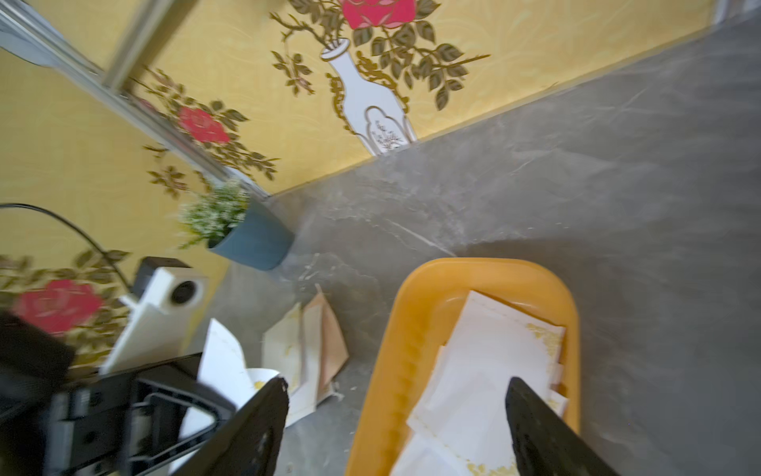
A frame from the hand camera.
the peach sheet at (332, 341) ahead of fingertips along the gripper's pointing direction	22 cm
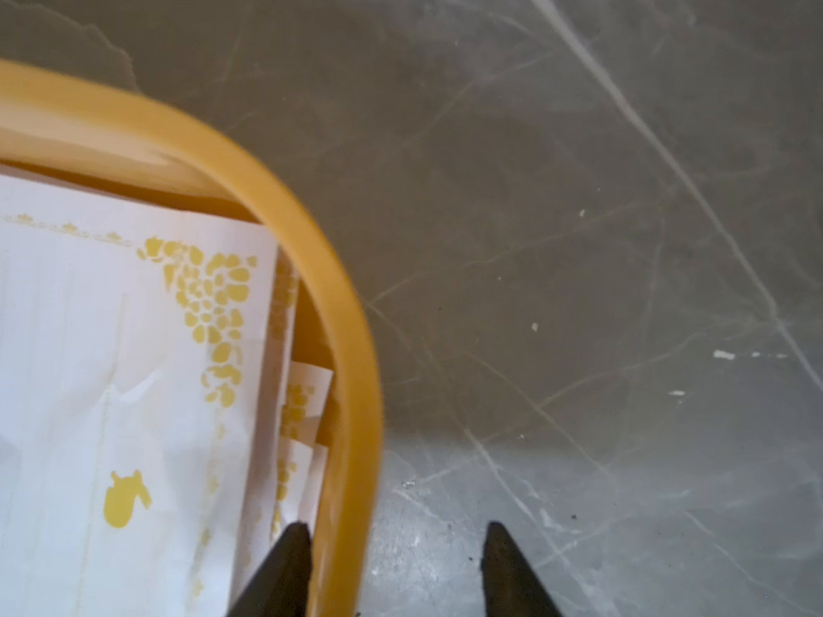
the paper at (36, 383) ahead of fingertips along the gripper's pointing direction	3 cm
